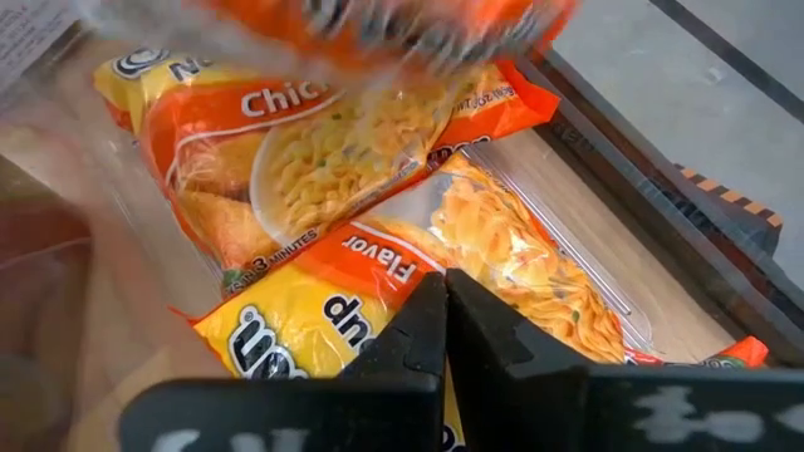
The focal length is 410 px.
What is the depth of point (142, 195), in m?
0.16
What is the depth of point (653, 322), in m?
0.16
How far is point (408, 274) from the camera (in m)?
0.12
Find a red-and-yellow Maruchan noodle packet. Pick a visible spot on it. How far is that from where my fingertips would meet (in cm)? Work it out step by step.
Where the fingertips would meet: pixel (443, 293), depth ≈ 10.9 cm
Red-and-yellow Maruchan noodle packet: pixel (292, 330), depth ≈ 11.5 cm
Forward = object depth - fingertip depth = 11.5 - 10.9 = 0.6 cm
Right of the fingertips ≈ -4.2 cm
Down from the fingertips ≈ 1.2 cm
Total distance = √(forward² + right² + down²) = √(0.6² + (-4.2)² + 1.2²) = 4.4 cm
